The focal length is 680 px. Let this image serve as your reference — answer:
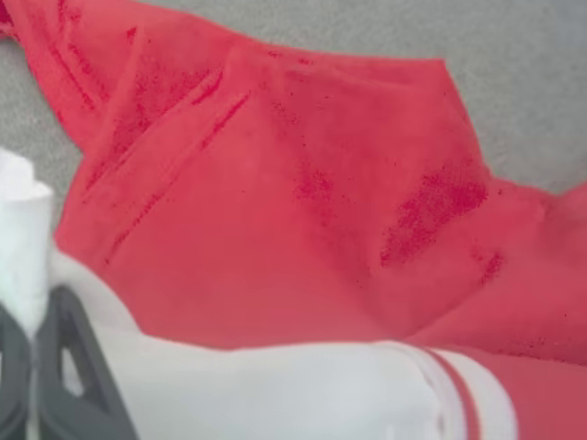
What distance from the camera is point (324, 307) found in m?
0.219

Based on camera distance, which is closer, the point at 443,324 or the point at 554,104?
the point at 443,324

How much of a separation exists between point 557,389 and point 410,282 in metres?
0.068

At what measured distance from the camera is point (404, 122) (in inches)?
8.98

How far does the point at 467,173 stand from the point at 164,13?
13.3 centimetres

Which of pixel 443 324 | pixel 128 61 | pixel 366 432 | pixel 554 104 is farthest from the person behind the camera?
pixel 554 104

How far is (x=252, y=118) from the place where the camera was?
25.4 cm

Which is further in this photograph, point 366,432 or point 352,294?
point 352,294

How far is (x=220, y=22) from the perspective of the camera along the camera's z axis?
0.312 m

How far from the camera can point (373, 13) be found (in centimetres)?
33.0

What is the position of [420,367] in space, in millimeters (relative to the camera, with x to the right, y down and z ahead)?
(23, 29, 144)

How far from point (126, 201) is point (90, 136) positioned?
0.143 feet

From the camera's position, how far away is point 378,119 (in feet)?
0.756

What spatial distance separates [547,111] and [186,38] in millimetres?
146

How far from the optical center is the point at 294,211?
23.6cm

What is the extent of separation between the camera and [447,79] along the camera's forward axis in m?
0.235

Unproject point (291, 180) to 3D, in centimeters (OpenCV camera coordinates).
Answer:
(-0.1, -1.3, 24.2)

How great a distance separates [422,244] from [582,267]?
0.043m

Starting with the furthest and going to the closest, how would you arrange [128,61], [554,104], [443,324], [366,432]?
1. [554,104]
2. [128,61]
3. [443,324]
4. [366,432]

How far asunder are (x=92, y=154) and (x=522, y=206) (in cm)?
14.6

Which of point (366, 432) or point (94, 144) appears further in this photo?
point (94, 144)

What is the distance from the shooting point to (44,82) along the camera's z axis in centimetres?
26.7

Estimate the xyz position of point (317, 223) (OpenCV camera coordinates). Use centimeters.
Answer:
(0.7, 0.1, 23.3)
